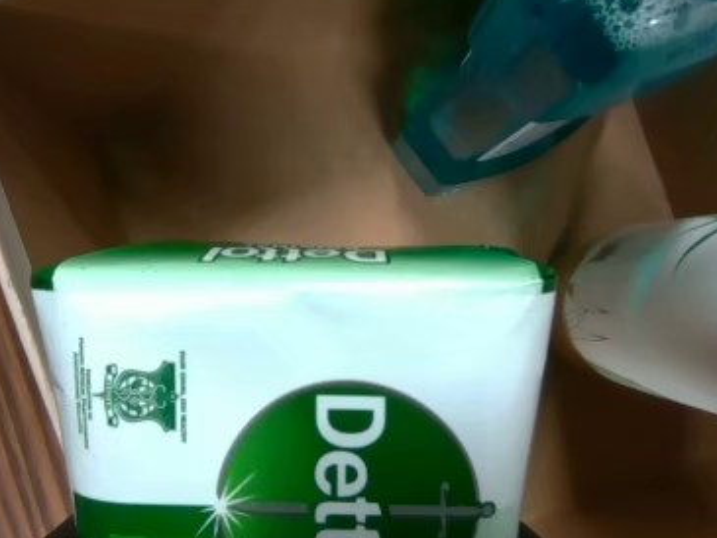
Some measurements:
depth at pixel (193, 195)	8 inches
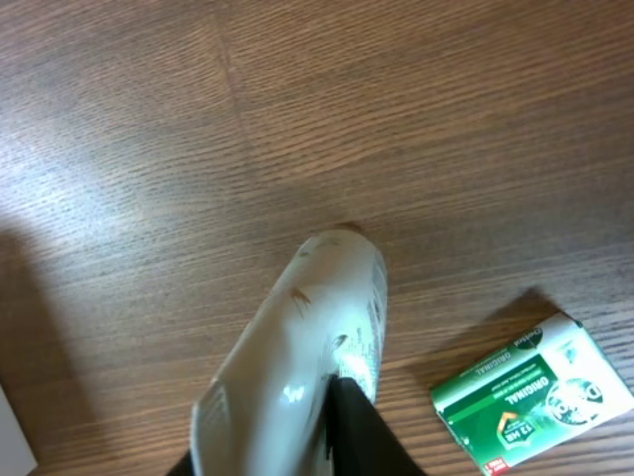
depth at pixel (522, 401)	9 inches
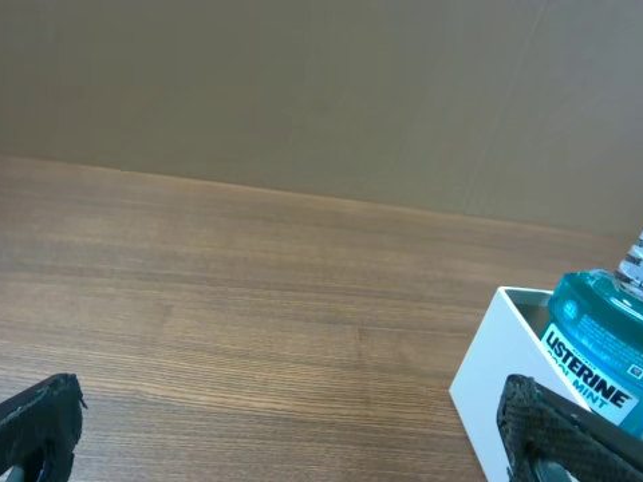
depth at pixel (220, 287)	16 inches
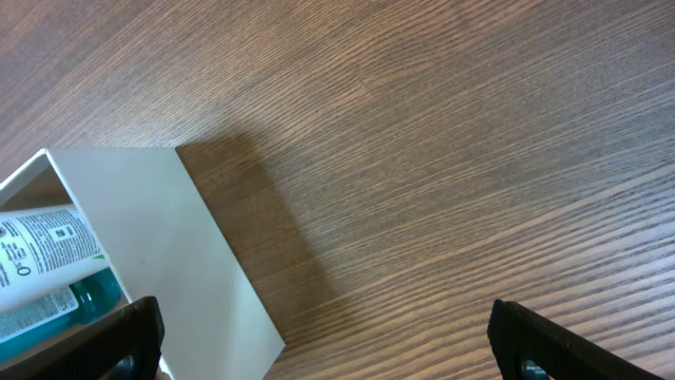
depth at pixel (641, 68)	8 inches
